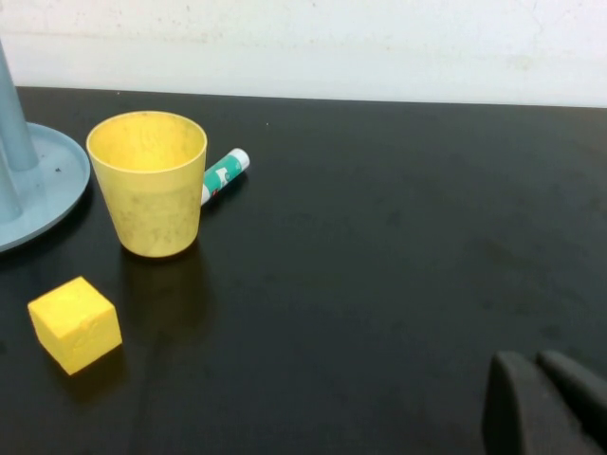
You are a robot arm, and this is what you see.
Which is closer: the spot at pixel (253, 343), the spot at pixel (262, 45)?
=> The spot at pixel (253, 343)
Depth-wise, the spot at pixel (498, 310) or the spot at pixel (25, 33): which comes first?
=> The spot at pixel (498, 310)
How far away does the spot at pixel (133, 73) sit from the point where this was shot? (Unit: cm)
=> 59.7 cm
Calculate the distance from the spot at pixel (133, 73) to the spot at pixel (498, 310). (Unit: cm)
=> 42.8 cm
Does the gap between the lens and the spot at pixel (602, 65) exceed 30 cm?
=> Yes
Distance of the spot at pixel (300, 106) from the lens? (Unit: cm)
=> 60.1 cm
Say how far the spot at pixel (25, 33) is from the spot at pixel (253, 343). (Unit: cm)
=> 41.0 cm
